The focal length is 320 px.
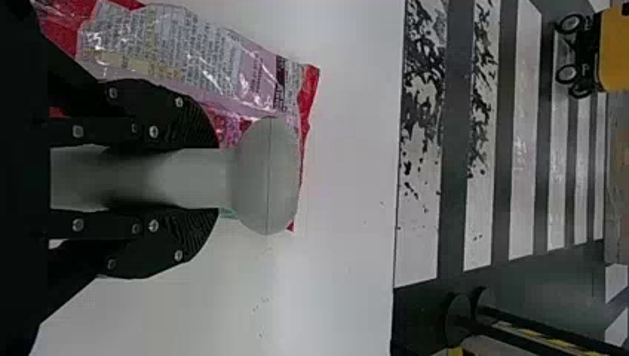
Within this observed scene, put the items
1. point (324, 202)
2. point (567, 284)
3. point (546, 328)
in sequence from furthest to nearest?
point (567, 284), point (546, 328), point (324, 202)

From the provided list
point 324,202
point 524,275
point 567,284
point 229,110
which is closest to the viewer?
point 229,110

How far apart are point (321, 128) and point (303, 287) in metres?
0.186

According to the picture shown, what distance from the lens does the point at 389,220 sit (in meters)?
0.465

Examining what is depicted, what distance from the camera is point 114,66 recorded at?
20.7 cm

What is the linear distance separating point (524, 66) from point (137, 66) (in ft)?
10.796

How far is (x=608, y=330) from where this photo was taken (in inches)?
193.92

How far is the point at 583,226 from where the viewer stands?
400.6 centimetres

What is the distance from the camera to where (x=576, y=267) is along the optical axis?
3.829m

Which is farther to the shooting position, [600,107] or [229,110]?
[600,107]

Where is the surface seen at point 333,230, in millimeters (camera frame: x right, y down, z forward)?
(17, 66, 397)

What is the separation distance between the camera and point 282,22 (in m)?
0.350

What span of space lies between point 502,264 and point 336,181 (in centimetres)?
262.2

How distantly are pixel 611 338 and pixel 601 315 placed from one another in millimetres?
944

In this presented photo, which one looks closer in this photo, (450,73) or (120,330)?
(120,330)

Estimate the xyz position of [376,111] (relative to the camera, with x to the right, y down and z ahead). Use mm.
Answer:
(78, -90, 446)

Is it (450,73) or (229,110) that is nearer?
(229,110)

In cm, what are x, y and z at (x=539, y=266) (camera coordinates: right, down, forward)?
(208.2, 85.1, 302.7)

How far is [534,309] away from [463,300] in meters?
1.489

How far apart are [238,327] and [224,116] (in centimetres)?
20.8

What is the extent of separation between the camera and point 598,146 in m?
4.441

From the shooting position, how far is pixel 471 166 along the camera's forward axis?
2169mm

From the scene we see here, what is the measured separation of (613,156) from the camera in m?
4.894
